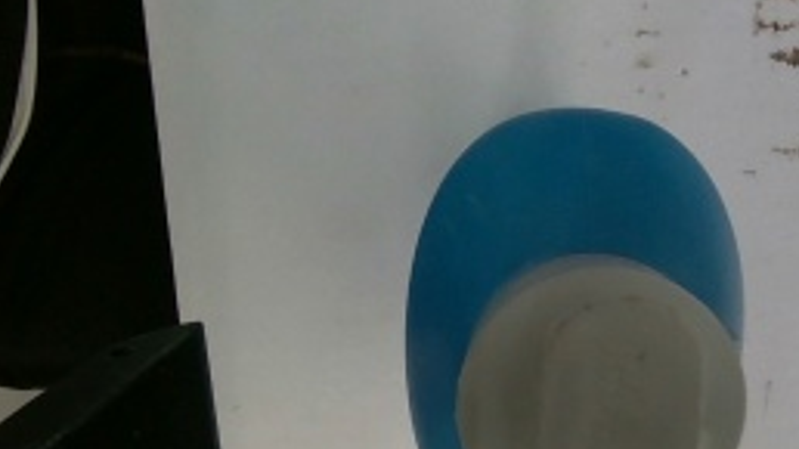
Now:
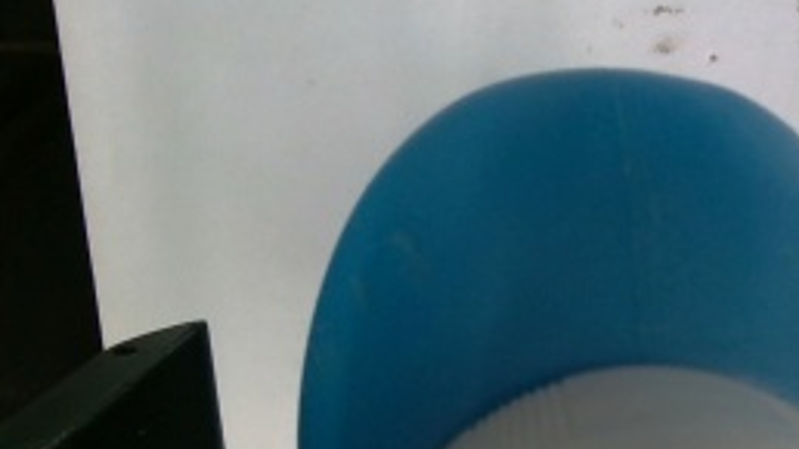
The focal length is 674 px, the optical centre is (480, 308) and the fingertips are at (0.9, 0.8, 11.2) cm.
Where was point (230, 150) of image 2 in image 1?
[287, 146]
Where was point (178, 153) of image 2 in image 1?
[243, 148]
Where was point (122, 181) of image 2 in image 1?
[197, 172]
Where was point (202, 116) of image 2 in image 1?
[264, 117]
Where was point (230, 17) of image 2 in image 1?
[288, 34]
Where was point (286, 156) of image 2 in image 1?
[333, 152]
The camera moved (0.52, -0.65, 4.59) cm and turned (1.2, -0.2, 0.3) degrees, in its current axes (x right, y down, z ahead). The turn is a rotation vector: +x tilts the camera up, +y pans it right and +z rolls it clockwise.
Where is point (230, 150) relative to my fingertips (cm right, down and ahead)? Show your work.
Match in image 1: (287, 146)
Lens distortion: small
With the camera's turn undone = (287, 146) rotated by (-1.2, 0.2, -0.3) degrees = (290, 162)
Shift in x = 290 − 230 = 60 px
Pixels from centre = 290 − 480 = -190 px
Depth = (focal length × move right − pixels from centre × move ahead) ÷ shift = (674 × 0.52 − (-190) × 4.59) ÷ 60 = (350.48 − (-872.1)) ÷ 60 = 1222.58 ÷ 60 = 20.4 cm
Right of the camera = (x − centre x) × depth ÷ focal length = (230 − 480) × 20.4 ÷ 674 = -7.6 cm
Down from the camera = (y − centre y) × depth ÷ focal length = (150 − 308) × 20.4 ÷ 674 = -4.8 cm
From the fingertips = (right, down, depth) − fingertips = (-7.6, -4.8, 20.4) − (0.9, 0.8, 11.2) = (-8.5, -5.6, 9.2) cm
Would the fingertips close on that exact spot? no
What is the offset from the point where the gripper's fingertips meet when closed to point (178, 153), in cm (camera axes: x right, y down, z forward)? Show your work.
Match in image 1: (243, 148)
Lens distortion: small
With the camera's turn undone = (243, 148) rotated by (-1.2, 0.2, -0.3) degrees = (246, 164)
Shift in x = 246 − 178 = 68 px
Pixels from centre = 246 − 480 = -234 px
Depth = (focal length × move right − pixels from centre × move ahead) ÷ shift = (674 × 0.52 − (-234) × 4.59) ÷ 68 = (350.48 − (-1074.06)) ÷ 68 = 1424.54 ÷ 68 = 20.9 cm
Right of the camera = (x − centre x) × depth ÷ focal length = (178 − 480) × 20.9 ÷ 674 = -9.4 cm
Down from the camera = (y − centre y) × depth ÷ focal length = (153 − 308) × 20.9 ÷ 674 = -4.8 cm
From the fingertips = (right, down, depth) − fingertips = (-9.4, -4.8, 20.9) − (0.9, 0.8, 11.2) = (-10.3, -5.6, 9.7) cm
Would the fingertips close on that exact spot? no
